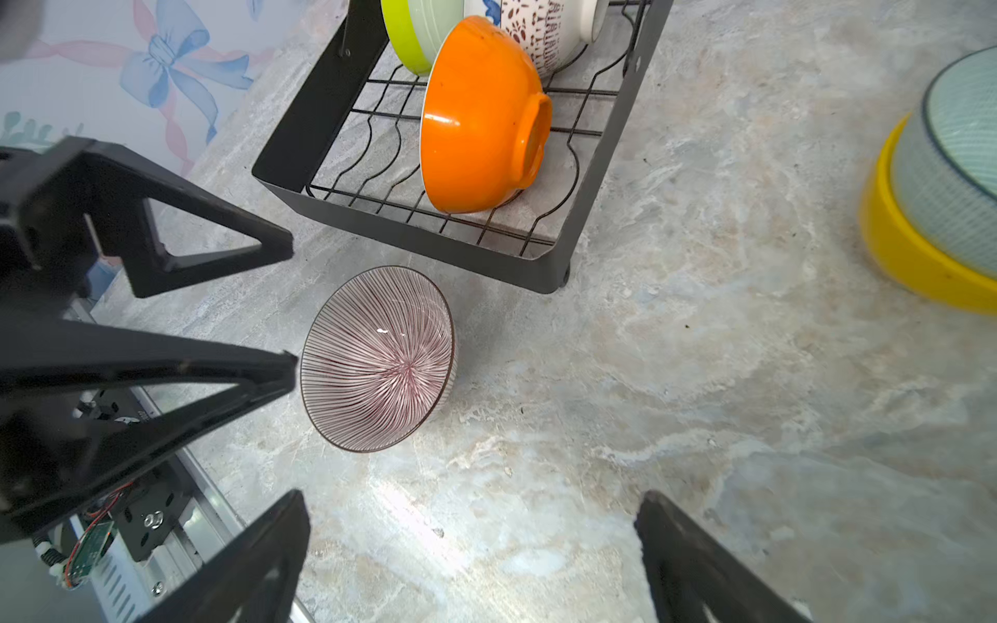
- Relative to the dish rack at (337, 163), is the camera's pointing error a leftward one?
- no
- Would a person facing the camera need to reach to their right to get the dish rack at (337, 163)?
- yes
